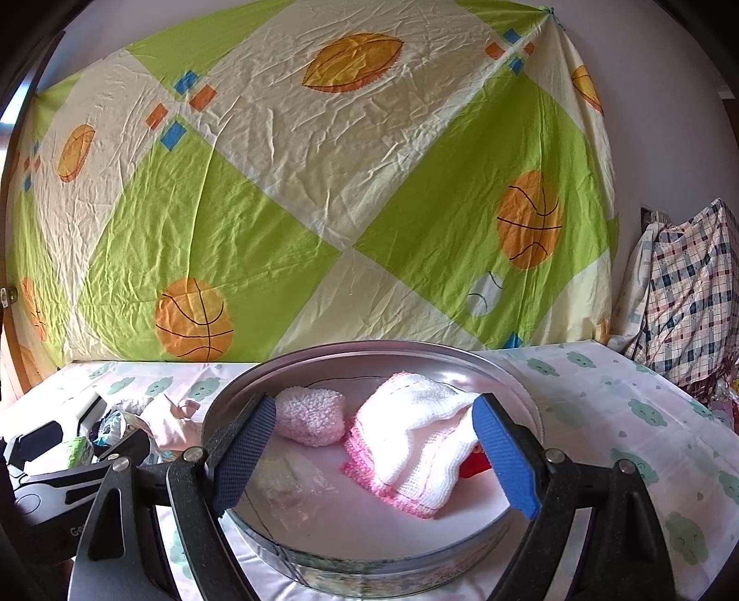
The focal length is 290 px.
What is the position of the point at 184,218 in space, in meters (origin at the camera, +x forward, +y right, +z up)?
(0.320, -0.268, 0.142)

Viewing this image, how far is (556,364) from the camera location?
0.376m

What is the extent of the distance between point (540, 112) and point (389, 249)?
37.6cm

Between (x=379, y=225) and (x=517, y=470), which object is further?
(x=379, y=225)

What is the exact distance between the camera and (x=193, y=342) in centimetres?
39.0

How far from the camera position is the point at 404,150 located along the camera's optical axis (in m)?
0.333

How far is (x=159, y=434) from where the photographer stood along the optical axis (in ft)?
0.625

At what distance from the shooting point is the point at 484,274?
16.16 inches

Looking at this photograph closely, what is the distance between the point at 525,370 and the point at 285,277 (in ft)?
1.210

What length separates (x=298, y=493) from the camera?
0.173m

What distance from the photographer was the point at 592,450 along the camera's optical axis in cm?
19.5

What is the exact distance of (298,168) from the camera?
0.324 m

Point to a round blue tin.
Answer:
(379, 557)

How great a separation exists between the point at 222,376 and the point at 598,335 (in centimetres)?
67.6

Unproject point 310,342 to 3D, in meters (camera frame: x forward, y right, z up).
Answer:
(0.427, -0.095, -0.037)

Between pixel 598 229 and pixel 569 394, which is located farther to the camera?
pixel 598 229

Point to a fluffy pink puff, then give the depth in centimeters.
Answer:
[310,416], 24.0 centimeters

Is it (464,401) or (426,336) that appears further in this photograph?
(426,336)

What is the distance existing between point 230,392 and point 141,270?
292 mm
